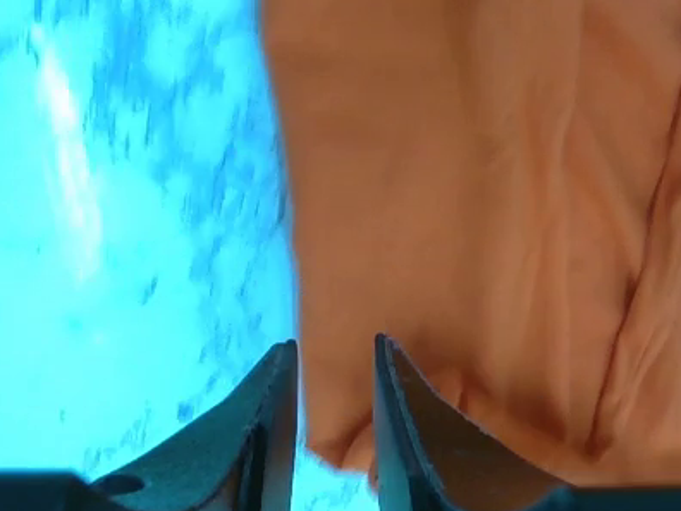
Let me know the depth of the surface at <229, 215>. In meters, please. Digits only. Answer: 0.231
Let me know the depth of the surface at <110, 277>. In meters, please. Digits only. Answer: 0.231
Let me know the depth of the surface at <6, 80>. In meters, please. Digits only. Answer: 0.201
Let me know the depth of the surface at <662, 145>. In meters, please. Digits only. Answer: 0.243
